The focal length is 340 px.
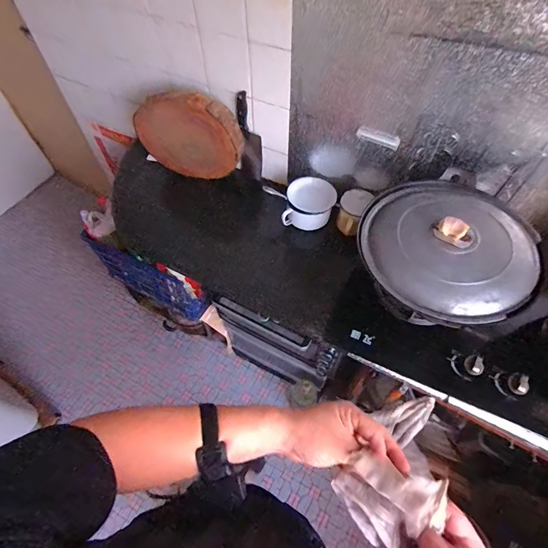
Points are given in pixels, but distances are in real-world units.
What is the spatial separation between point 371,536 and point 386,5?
2.822ft

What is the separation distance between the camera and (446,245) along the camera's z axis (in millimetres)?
678

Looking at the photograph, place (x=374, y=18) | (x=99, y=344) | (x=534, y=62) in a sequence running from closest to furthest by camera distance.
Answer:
1. (x=534, y=62)
2. (x=374, y=18)
3. (x=99, y=344)

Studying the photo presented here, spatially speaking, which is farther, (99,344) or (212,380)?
(99,344)

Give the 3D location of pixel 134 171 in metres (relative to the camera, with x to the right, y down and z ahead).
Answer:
(-0.486, -0.357, 1.190)

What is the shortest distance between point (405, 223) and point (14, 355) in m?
1.938

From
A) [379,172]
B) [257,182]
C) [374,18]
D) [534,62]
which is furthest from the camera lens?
[257,182]

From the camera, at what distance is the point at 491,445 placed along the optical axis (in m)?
1.140

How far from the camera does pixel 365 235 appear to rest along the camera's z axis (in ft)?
2.406

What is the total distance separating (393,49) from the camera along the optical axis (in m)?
0.709

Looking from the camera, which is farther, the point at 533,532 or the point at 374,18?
the point at 533,532

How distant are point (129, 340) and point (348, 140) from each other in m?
1.393

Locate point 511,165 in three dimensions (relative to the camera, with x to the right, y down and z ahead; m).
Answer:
(0.523, -0.238, 0.753)

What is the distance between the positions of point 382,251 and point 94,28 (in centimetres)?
142.7

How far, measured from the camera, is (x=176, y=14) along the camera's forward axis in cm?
142.6

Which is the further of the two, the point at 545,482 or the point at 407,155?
the point at 545,482

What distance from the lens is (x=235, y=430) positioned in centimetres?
42.2

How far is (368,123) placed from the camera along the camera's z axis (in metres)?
0.851

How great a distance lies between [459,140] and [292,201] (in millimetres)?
439

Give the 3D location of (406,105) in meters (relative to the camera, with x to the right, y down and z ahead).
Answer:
(0.297, -0.378, 0.768)

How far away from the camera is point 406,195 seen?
77.1 centimetres

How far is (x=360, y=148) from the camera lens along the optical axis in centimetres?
91.3

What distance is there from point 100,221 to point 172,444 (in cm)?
107.1
